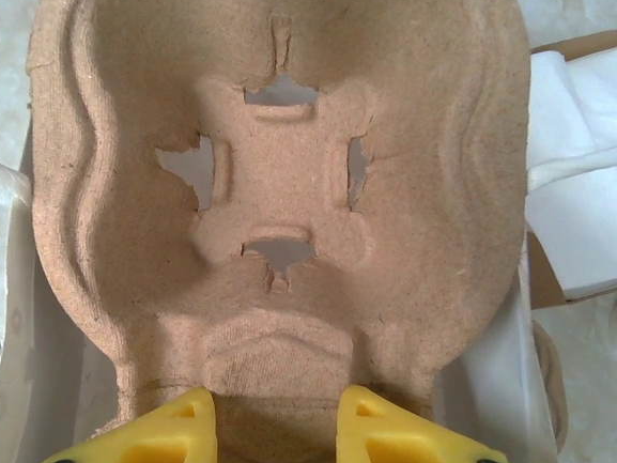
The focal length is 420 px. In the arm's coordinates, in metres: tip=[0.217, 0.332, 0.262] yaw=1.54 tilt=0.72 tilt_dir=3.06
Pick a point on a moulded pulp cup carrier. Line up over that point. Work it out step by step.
Moulded pulp cup carrier: pixel (286, 225)
Spot straight below the gripper: (277, 413)
Gap right in the image ≈ 0.004 m
Gap up in the image ≈ 0.052 m
Image right, in the arm's axes = (cos(yaw), sin(yaw)) = (cos(1.54), sin(1.54)) = (0.031, 1.000)
Image up, in the arm's axes = (-sin(yaw), cos(yaw)) = (-1.000, 0.031)
Move = gap right × image right + gap up × image up = 0.004 × (0.031, 1.000) + 0.052 × (-1.000, 0.031) = (-0.052, 0.006) m
Goal = tip + move = (0.217, 0.332) + (-0.052, 0.006) = (0.165, 0.338) m
Length of the move = √((-0.052)² + 0.006²) = 0.052 m
Lined up to begin with (within 0.02 m)? 0.052 ≥ 0.02, so no
